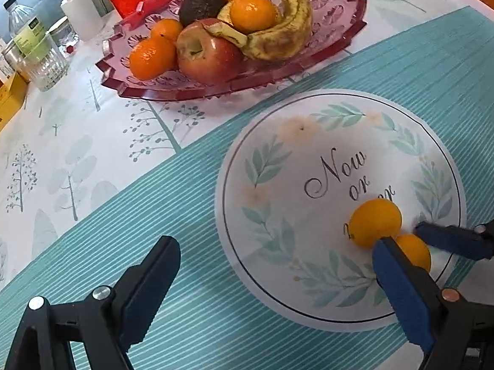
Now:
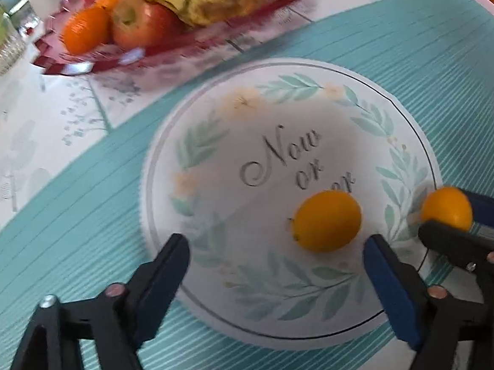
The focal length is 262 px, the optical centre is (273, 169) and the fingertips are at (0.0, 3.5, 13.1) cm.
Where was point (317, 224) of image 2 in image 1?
[369, 226]
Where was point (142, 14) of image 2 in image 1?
[208, 47]
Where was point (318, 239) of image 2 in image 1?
[370, 237]
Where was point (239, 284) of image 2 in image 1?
[305, 278]
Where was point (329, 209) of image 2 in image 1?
[375, 214]
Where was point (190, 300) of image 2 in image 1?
[264, 293]
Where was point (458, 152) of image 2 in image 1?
[477, 167]
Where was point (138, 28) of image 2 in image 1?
[204, 59]
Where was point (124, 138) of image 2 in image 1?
[194, 157]
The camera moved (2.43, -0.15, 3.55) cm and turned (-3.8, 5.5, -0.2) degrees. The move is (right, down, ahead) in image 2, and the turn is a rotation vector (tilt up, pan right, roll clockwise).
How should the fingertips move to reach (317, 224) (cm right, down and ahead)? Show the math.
Same point in image 1: (369, 226)
Lens distortion: too large to triangulate
Depth ≈ 12.1 cm
Right of the camera = (x − centre x) × depth / focal length = (317 − 273) × 12.1 / 262 = 2.0 cm
Down from the camera = (y − centre y) × depth / focal length = (224 − 169) × 12.1 / 262 = 2.5 cm
Offset = (right, down, depth) − fingertips = (2.0, 2.5, 12.1) − (0.0, 3.5, 13.1) = (2.0, -1.0, -1.0) cm
Between the fingers? maybe
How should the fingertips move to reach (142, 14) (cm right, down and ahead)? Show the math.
Same point in image 1: (208, 47)
Lens distortion: too large to triangulate
Depth ≈ 15.1 cm
Right of the camera ≈ -9.7 cm
Down from the camera ≈ -11.5 cm
Offset = (right, down, depth) − fingertips = (-9.7, -11.5, 15.1) − (0.0, 3.5, 13.1) = (-9.7, -15.0, 2.0) cm
Between the fingers? no
